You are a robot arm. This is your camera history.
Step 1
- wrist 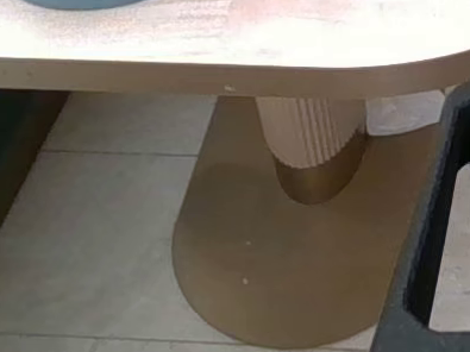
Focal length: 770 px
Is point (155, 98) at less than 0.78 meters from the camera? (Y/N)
N.

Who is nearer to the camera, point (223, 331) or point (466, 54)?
point (466, 54)

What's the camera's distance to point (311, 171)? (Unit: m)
1.15

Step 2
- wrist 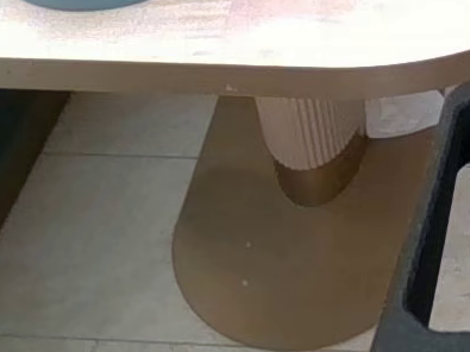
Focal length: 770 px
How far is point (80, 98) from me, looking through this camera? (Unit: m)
1.46

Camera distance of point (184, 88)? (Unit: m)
0.37

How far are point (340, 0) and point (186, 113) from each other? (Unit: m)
1.03

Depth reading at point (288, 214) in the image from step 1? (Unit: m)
1.20

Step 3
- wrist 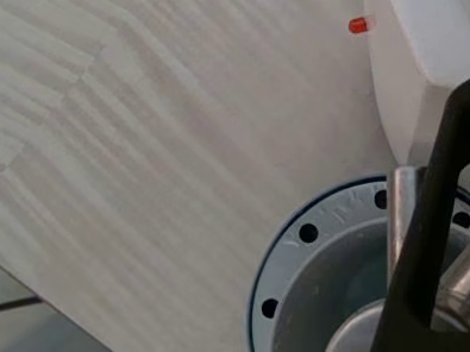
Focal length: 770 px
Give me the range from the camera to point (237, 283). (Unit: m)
0.38

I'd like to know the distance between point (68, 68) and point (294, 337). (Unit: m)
0.18

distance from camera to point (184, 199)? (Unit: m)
0.39

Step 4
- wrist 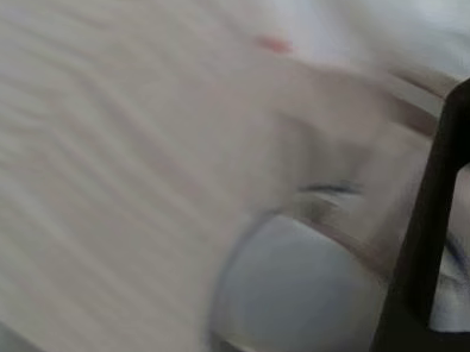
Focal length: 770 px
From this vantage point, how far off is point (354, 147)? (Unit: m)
0.41

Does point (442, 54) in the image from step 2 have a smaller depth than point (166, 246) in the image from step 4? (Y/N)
Y.

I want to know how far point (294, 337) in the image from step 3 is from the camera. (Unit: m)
0.33

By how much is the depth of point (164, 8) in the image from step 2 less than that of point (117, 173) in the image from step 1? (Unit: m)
0.94

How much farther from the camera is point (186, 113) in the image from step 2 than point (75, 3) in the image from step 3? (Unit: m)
0.98

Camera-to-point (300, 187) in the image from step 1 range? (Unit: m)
1.19

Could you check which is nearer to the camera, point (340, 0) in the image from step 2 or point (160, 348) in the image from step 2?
point (340, 0) in the image from step 2

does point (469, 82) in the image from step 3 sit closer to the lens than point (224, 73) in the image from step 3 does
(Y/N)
Y.

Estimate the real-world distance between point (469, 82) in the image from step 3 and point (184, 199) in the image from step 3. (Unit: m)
0.27

